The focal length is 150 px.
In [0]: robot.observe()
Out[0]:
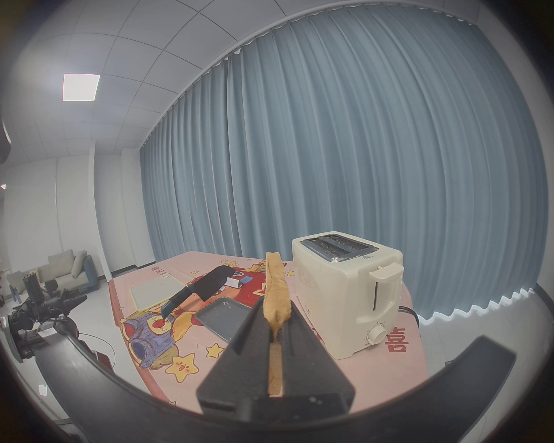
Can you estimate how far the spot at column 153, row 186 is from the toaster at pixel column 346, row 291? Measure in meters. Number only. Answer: 3.38
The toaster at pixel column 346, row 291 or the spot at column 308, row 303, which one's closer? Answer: toaster at pixel column 346, row 291
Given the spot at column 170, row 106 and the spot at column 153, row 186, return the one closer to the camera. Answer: spot at column 170, row 106
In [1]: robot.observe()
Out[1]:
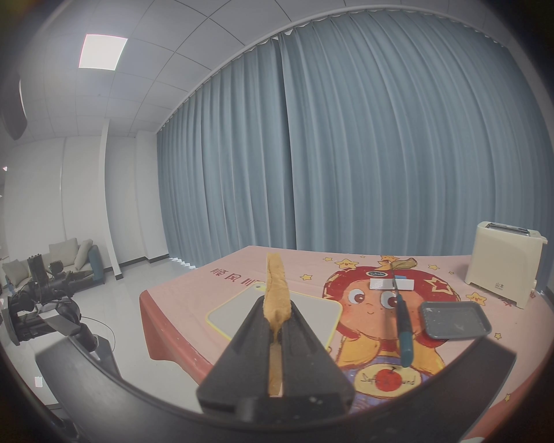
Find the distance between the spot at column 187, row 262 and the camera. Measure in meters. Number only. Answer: 2.40
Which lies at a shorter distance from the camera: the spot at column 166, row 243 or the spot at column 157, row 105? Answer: spot at column 157, row 105
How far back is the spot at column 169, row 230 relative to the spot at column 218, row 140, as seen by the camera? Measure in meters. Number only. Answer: 1.11
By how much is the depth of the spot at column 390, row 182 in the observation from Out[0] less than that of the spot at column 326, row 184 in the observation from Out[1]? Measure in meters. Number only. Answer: 0.29
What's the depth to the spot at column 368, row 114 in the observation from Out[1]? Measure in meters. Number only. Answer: 0.79
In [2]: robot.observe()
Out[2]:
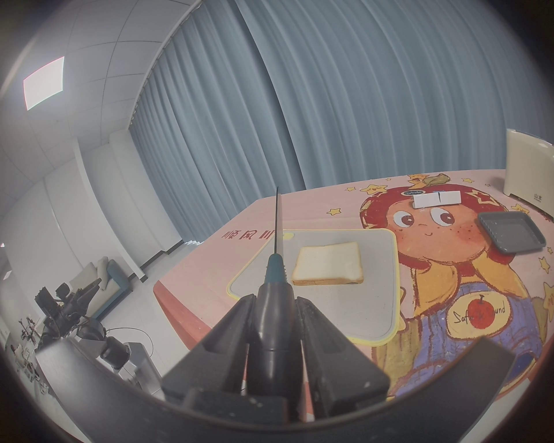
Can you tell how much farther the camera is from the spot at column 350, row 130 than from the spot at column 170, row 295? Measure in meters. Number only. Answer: 0.52
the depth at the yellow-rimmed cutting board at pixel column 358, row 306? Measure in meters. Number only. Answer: 0.14
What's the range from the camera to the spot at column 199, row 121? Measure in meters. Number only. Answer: 1.23
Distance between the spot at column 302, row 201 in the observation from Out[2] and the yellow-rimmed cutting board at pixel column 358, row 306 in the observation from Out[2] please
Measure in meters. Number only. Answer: 0.40
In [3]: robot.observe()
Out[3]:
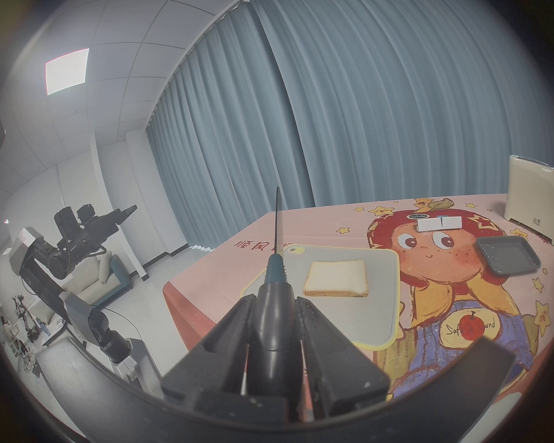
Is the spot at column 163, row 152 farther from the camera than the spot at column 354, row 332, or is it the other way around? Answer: spot at column 163, row 152
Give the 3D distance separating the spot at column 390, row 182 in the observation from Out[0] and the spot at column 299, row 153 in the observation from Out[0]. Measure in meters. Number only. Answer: 0.64
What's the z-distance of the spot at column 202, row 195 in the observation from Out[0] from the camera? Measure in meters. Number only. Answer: 1.66
